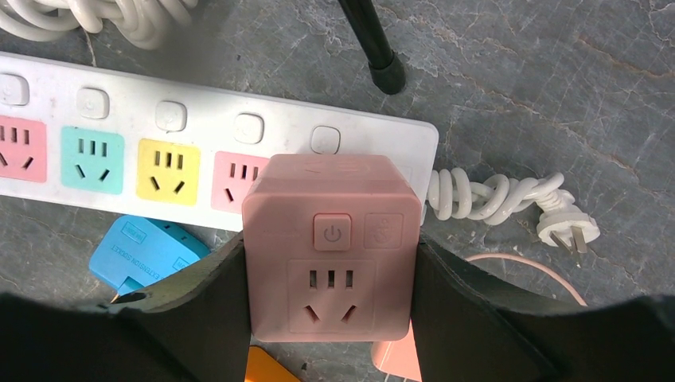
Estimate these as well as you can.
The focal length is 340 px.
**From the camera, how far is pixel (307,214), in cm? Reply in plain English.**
The distance between the lens and pixel (307,214) is 11.2 cm.

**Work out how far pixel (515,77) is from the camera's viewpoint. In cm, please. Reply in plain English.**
The distance between the lens and pixel (515,77) is 20.8 cm.

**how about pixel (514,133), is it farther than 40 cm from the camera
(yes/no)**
no

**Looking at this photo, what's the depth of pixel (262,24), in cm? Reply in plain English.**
In camera coordinates, pixel (262,24) has a depth of 20.1 cm.

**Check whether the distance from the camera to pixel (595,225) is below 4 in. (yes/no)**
no

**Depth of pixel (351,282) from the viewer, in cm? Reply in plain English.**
Pixel (351,282) lies at roughly 11.9 cm from the camera.

